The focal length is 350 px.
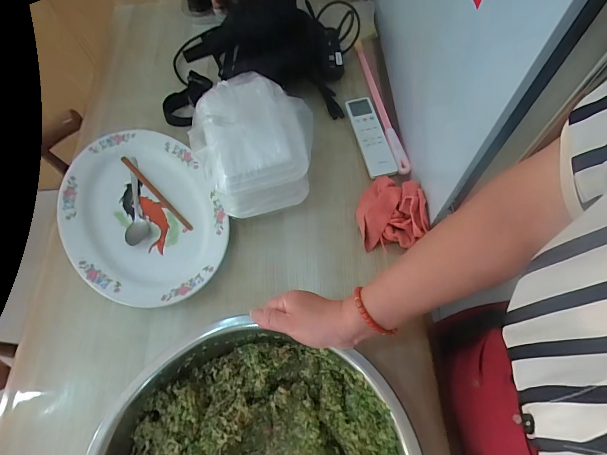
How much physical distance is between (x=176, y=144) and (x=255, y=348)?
1.287 ft

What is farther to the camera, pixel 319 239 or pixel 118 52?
pixel 118 52

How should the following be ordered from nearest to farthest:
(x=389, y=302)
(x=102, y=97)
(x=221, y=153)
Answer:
1. (x=389, y=302)
2. (x=221, y=153)
3. (x=102, y=97)

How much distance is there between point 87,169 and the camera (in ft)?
2.073

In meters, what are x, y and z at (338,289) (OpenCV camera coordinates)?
(0.059, 0.103, 0.596)

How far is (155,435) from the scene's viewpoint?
0.410m

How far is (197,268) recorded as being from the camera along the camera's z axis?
53.9cm

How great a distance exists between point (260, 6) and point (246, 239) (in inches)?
18.66

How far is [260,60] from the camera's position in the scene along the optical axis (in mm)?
783

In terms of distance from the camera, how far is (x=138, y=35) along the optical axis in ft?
2.941

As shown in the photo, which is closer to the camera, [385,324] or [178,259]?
[385,324]

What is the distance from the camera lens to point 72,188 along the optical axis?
616 mm

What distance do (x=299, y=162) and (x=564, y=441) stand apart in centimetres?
40.5

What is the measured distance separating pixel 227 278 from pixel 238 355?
0.144 meters

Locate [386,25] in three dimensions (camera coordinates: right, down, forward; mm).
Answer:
(211, -511, 899)

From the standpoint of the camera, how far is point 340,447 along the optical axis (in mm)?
413

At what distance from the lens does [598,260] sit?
20.8cm

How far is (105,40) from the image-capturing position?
2.955ft

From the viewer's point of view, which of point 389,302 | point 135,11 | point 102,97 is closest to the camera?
point 389,302

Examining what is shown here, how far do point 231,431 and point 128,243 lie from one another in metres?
0.335

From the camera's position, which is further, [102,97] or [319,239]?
[102,97]

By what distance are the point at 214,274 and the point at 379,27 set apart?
0.778 metres

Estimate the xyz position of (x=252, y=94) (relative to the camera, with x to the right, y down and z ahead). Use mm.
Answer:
(-75, -198, 529)
